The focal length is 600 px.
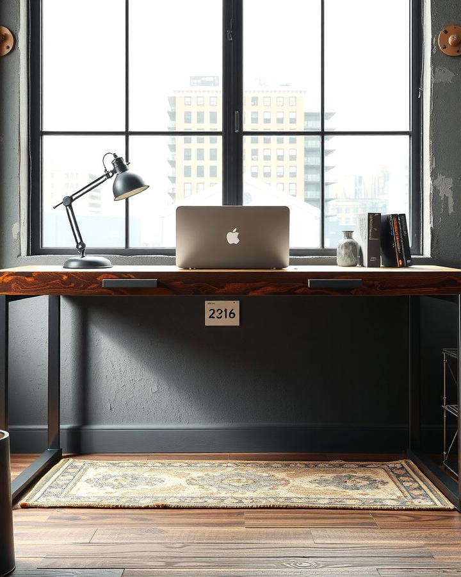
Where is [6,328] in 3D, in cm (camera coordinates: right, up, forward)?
(-84, -15, 224)

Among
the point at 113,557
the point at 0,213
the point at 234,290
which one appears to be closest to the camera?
the point at 113,557

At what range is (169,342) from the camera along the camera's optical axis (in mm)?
2803

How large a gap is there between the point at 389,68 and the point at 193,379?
5.76ft

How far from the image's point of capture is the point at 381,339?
279 cm

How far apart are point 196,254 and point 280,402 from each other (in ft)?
2.90

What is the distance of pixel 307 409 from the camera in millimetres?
2805

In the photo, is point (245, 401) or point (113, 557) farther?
point (245, 401)

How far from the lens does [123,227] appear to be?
2.90 metres

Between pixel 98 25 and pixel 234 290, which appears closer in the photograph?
pixel 234 290

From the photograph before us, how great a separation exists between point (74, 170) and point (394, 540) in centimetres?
212

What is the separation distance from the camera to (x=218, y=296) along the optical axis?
281 cm

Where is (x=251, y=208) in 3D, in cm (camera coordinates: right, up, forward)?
(8, 31, 234)

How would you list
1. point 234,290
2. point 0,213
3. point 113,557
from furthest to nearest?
point 0,213 > point 234,290 > point 113,557

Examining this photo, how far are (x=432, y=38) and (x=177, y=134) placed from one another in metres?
1.26

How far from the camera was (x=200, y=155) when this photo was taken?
288cm

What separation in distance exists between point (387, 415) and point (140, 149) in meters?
1.72

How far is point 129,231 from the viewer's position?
2904mm

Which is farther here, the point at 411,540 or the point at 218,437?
the point at 218,437

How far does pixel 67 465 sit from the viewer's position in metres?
2.58

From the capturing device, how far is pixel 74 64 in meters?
2.88

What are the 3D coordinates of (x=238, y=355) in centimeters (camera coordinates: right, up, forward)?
(4, -31, 280)

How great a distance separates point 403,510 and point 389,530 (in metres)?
0.19
